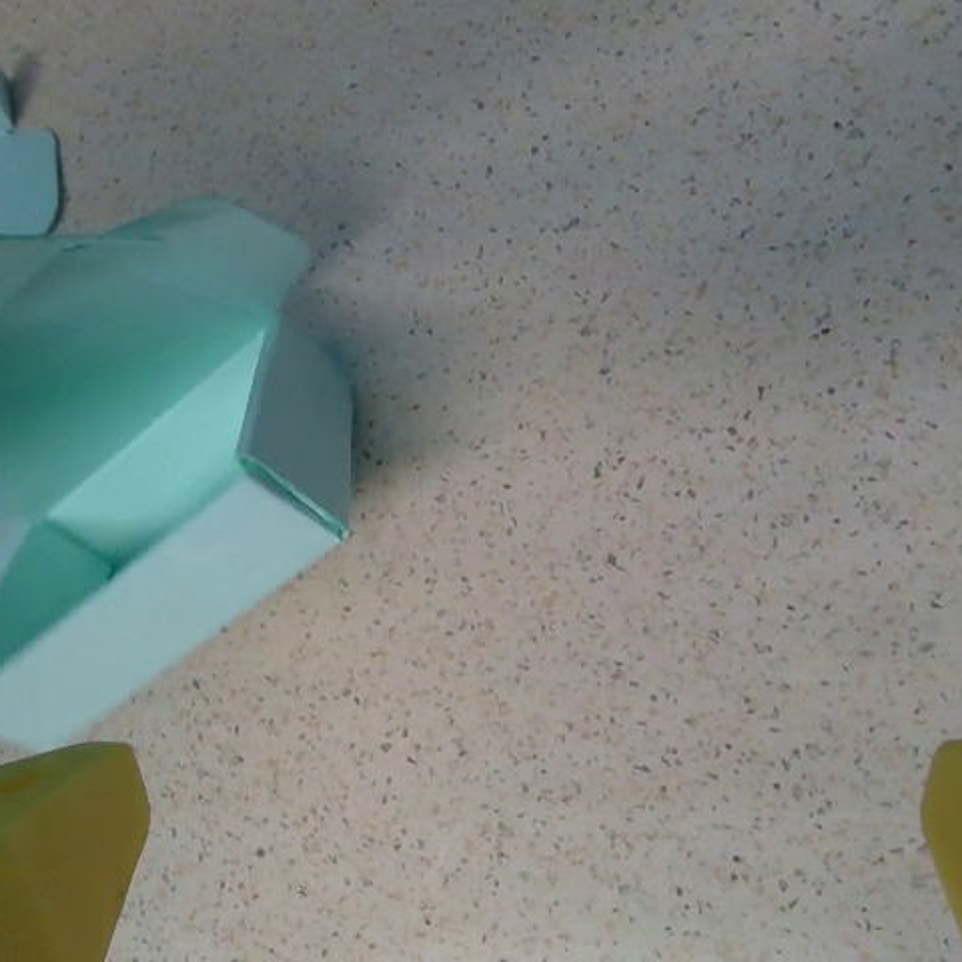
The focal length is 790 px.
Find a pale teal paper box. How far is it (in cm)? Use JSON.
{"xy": [119, 409], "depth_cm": 30.2}
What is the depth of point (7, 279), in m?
0.21
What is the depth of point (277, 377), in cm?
26.8
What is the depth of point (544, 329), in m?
0.29
